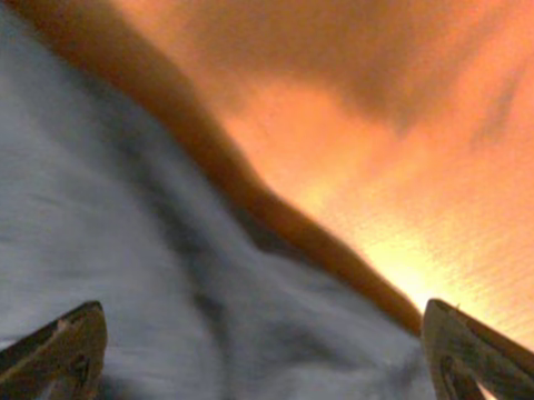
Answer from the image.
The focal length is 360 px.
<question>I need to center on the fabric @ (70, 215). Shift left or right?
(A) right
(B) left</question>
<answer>B</answer>
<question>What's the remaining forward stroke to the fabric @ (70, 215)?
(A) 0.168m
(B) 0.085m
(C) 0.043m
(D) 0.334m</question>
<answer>B</answer>
